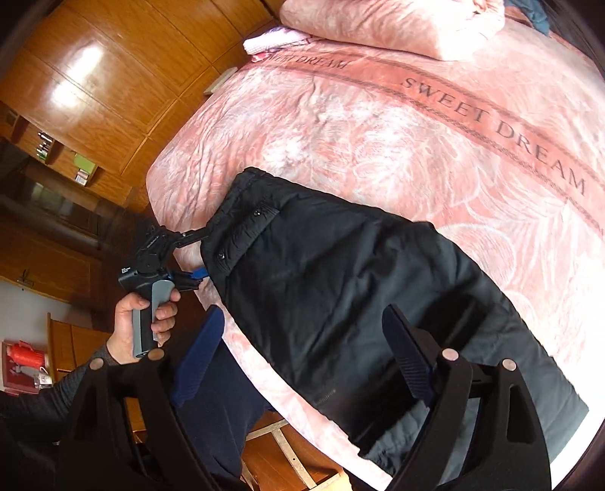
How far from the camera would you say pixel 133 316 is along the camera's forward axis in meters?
0.260

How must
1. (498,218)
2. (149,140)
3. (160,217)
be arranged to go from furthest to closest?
(149,140), (160,217), (498,218)

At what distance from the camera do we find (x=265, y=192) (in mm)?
339

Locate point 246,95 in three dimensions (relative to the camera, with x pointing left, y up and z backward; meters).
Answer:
(0.176, 0.467, -0.584)

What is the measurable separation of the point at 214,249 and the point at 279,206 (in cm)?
12.8

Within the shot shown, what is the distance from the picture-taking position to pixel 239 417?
0.965 ft

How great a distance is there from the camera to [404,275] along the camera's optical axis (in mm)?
229

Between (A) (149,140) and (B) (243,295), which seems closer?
(B) (243,295)

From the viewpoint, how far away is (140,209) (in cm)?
172.0

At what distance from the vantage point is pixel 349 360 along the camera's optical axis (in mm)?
221

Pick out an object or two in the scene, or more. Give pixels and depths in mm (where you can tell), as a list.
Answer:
- wooden wardrobe (94, 76)
- pink bedspread (378, 132): 341 mm

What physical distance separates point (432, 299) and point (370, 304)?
0.223 ft

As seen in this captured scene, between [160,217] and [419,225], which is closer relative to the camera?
[419,225]

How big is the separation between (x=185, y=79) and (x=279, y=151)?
1673 mm

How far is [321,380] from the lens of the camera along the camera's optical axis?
0.225 m

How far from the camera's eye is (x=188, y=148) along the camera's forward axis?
2.039ft

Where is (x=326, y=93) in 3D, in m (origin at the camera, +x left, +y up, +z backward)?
(-0.049, 0.343, -0.433)

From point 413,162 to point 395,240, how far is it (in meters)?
0.145
